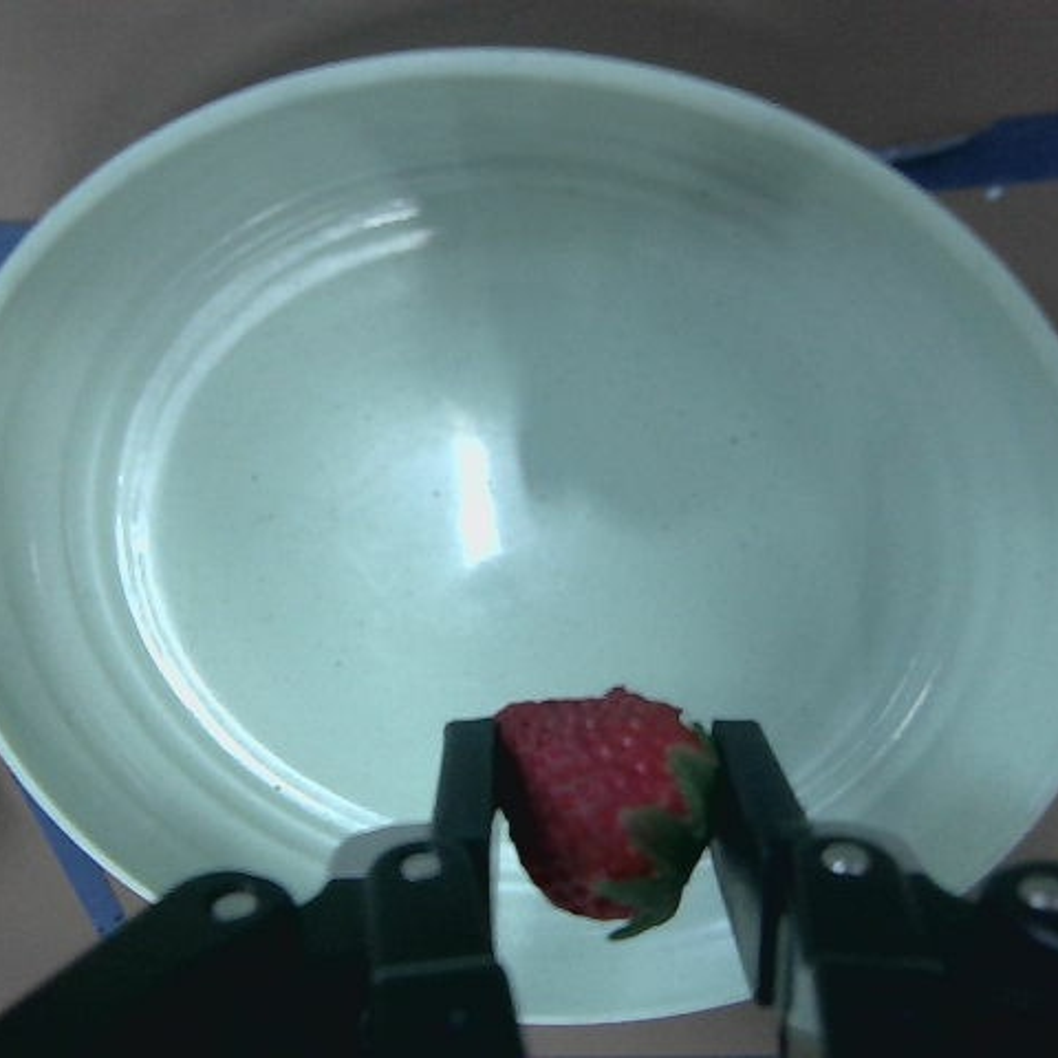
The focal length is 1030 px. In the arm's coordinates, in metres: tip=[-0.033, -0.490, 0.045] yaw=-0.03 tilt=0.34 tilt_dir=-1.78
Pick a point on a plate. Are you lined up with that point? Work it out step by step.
Plate: at (435, 386)
Spot straight below the gripper: (611, 622)
Error right in the image ≈ -0.029 m
Error up in the image ≈ 0.048 m
Image right, in the arm's axes = (cos(yaw), sin(yaw)) = (cos(-0.03), sin(-0.03)) = (1.000, -0.030)
Image up, in the arm's axes = (-sin(yaw), cos(yaw)) = (0.030, 1.000)
Move = error right × image right + error up × image up = -0.029 × (1.000, -0.030) + 0.048 × (0.030, 1.000) = (-0.028, 0.049) m
New position = tip + move = (-0.033, -0.490) + (-0.028, 0.049) = (-0.061, -0.441) m
Distance to move = √((-0.028)² + 0.049²) = 0.056 m
Lined up (within 0.02 m)? 0.056 ≥ 0.02, so no
